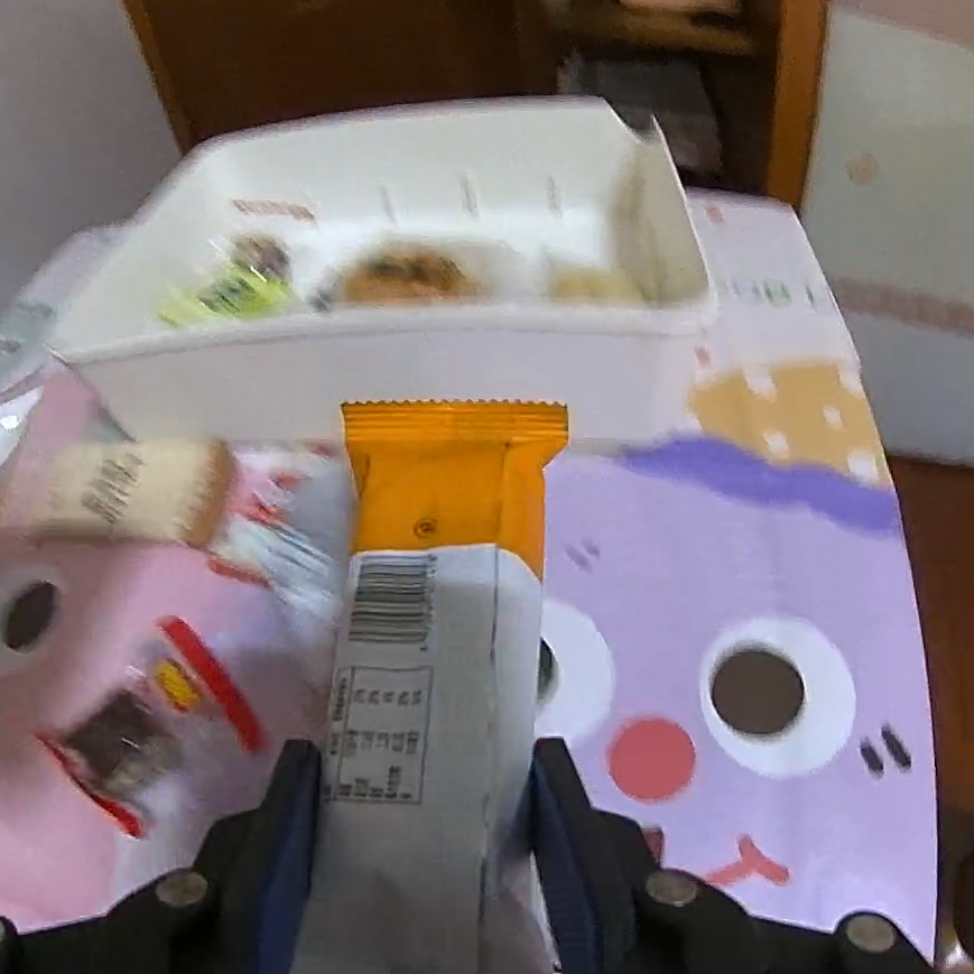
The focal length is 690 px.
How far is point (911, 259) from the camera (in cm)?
72.4
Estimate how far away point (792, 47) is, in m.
0.524
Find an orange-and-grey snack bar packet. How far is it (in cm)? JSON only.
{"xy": [436, 649], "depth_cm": 11.3}
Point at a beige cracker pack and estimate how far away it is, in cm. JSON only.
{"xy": [136, 487], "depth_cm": 33.3}
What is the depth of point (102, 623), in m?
0.307
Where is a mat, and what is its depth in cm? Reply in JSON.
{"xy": [755, 537], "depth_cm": 27.5}
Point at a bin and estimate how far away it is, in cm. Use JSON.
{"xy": [399, 369], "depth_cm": 27.9}
